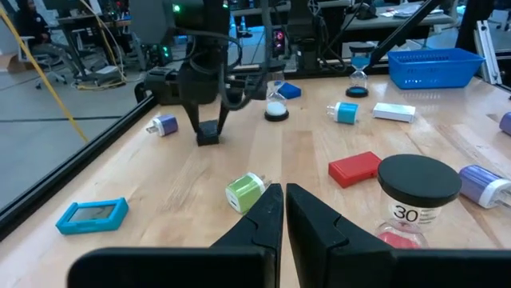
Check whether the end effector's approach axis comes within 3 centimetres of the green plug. no
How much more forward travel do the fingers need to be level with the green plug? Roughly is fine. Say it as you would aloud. fourteen centimetres
